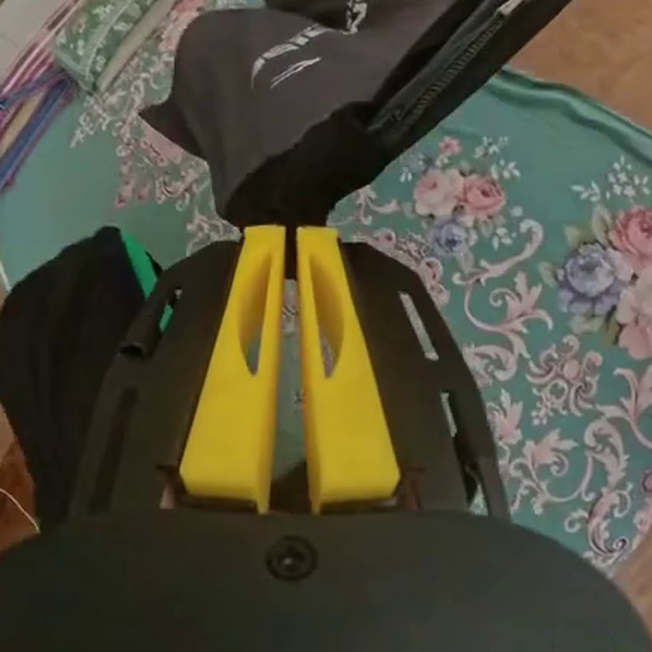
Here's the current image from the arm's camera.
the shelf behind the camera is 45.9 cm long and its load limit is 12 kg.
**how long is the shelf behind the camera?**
45.9 cm

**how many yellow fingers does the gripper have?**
there are two yellow fingers.

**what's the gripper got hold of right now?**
a dark grey and black fabric item

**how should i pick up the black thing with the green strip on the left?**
it looks soft, so pinch a fold of it gently and lift slowly so it doesn't snag.

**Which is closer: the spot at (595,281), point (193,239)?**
The spot at (595,281).

